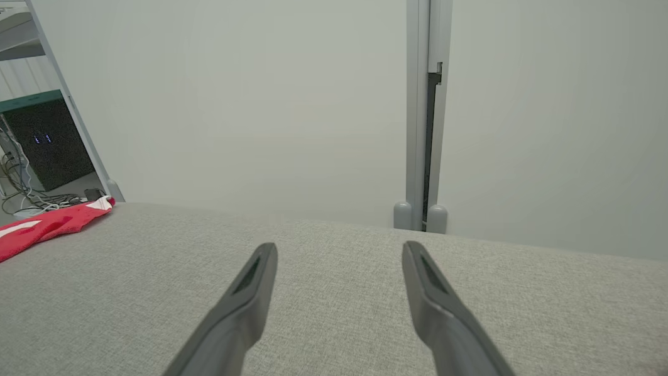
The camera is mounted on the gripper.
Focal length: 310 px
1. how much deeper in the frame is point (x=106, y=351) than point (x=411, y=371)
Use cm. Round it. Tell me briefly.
Just about 3 centimeters.
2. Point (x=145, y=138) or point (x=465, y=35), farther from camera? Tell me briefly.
Point (x=145, y=138), I'd say.
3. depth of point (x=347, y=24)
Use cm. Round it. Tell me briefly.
Roughly 58 centimeters.
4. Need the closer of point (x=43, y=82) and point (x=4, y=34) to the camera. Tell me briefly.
point (x=4, y=34)
